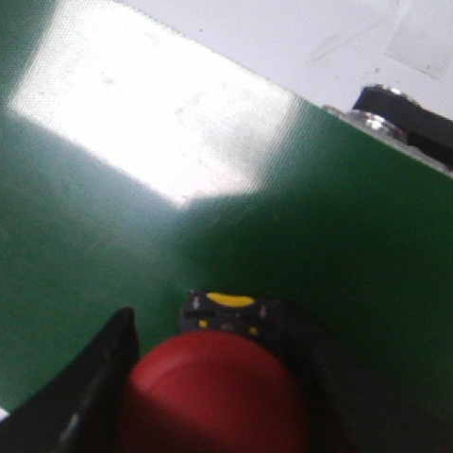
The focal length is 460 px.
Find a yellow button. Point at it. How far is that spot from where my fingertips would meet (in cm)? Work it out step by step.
Where the fingertips would meet: pixel (213, 343), depth ≈ 11.7 cm
Yellow button: pixel (225, 299), depth ≈ 10.8 cm
Ahead = object depth − fingertip depth = 10.8 − 11.7 = -0.9 cm
Right of the fingertips ≈ 0.2 cm
Down from the fingertips ≈ -1.2 cm
Total distance = √(ahead² + right² + down²) = √((-0.9)² + 0.2² + (-1.2)²) = 1.5 cm
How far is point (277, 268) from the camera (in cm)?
16.2
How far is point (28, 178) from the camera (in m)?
0.169
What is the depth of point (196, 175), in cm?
16.5
